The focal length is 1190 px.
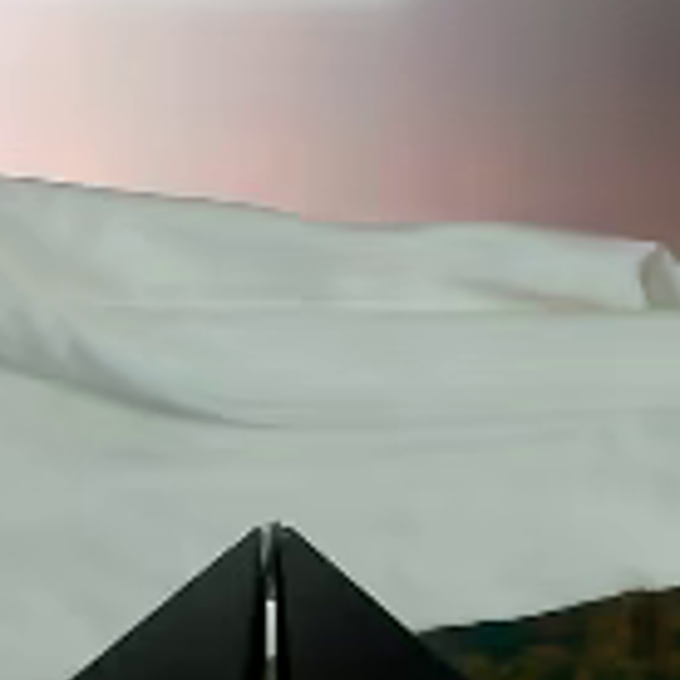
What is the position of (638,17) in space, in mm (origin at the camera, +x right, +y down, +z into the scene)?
(101, -109, 414)

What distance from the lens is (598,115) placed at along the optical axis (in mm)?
417

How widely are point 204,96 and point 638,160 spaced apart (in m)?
0.161

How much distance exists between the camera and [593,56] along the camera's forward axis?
0.410 meters

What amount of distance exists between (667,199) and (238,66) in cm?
17.0

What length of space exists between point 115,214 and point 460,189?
121mm

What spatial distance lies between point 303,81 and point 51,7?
81 millimetres

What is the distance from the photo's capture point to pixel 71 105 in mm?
344

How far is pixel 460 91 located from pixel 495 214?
43mm

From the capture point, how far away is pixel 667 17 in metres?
0.420

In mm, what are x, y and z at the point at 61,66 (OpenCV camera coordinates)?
(-80, -79, 340)

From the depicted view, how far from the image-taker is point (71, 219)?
0.336 metres

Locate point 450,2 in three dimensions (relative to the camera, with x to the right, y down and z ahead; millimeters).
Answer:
(34, -106, 380)

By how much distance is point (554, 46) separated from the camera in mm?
402

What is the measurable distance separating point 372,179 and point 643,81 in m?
0.108

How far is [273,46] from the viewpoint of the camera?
0.365 m

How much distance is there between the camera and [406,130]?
0.387 meters

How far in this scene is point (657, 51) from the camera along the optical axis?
422 mm
